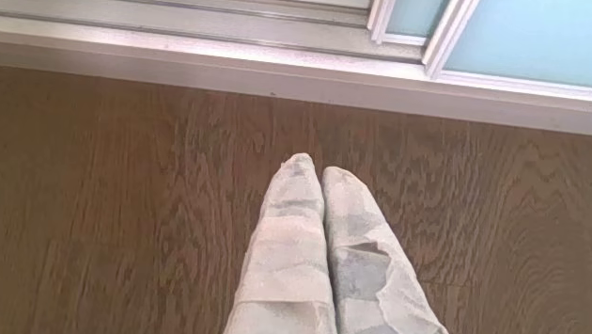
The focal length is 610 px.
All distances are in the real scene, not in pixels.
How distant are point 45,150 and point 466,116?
1.877 ft

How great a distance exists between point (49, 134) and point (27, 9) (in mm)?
161

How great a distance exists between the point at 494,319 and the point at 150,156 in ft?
1.613

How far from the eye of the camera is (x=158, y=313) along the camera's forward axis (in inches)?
28.52

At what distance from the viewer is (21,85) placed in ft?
2.696

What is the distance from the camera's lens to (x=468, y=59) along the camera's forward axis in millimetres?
753

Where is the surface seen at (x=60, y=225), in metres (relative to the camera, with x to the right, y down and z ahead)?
(-0.302, 0.075, 0.753)

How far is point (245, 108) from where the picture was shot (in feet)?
2.753

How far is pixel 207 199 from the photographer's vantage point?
30.91 inches

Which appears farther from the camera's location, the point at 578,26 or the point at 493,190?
the point at 493,190

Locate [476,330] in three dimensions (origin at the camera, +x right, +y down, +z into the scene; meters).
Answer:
(0.226, 0.206, 0.757)

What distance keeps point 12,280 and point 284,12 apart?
487 mm

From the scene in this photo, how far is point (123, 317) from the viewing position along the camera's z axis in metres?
0.718

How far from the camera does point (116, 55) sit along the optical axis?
0.795 metres

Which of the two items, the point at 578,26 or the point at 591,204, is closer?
the point at 578,26

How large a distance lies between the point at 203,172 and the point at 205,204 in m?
0.044

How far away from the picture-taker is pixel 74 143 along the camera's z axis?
0.797 metres

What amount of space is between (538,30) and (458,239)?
27.2cm

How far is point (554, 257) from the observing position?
31.57 inches

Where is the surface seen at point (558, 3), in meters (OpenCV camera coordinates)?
(0.268, -0.166, 0.648)
